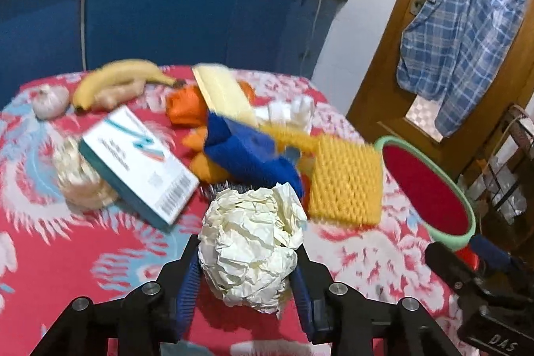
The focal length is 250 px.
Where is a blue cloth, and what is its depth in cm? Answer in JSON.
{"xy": [240, 149], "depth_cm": 17.7}
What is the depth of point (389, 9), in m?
0.88
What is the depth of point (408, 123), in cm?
111.0
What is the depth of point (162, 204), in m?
0.17
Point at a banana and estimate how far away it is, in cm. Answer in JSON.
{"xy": [119, 72], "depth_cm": 28.9}
